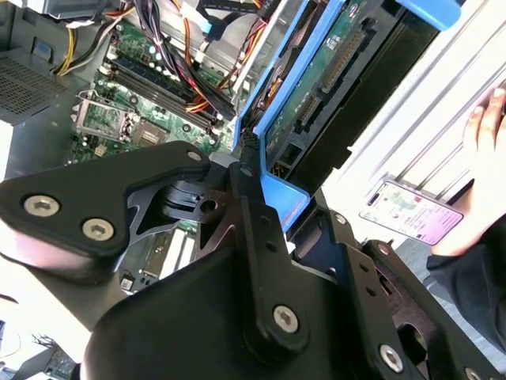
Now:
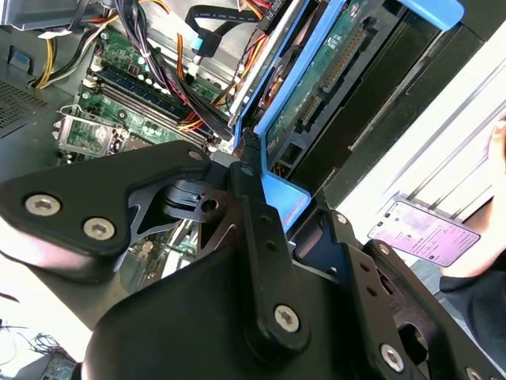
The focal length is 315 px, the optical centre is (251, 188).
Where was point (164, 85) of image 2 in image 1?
[173, 70]
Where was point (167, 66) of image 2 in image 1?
[176, 54]
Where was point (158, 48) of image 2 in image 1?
[169, 38]
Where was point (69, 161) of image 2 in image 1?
[84, 144]
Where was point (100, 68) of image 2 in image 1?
[115, 56]
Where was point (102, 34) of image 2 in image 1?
[117, 26]
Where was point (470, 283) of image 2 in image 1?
[453, 259]
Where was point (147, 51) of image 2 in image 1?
[160, 39]
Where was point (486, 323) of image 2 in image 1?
[470, 298]
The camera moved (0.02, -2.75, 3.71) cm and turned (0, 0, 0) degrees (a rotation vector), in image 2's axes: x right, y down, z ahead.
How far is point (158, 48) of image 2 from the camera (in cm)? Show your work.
In image 1: (169, 38)
Lens distortion: small
Corrected for the turn = (169, 38) rotated by (0, 0, 0) degrees = (169, 38)
Parallax in x = 169 - 158 = 11 px
Pixels from centre = 169 - 251 = -82 px
Depth = (focal length * move right - pixels from centre * move ahead) / parallax = (315 * 0.02 - (-82) * 3.71) / 11 = (6.3 - (-304.22)) / 11 = 310.52 / 11 = 28.2 cm
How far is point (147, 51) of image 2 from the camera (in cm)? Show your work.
In image 1: (160, 39)
Lens distortion: small
Corrected for the turn = (160, 39) rotated by (0, 0, 0) degrees = (160, 39)
Parallax in x = 160 - 147 = 13 px
Pixels from centre = 160 - 251 = -91 px
Depth = (focal length * move right - pixels from centre * move ahead) / parallax = (315 * 0.02 - (-91) * 3.71) / 13 = (6.3 - (-337.61)) / 13 = 343.91 / 13 = 26.5 cm
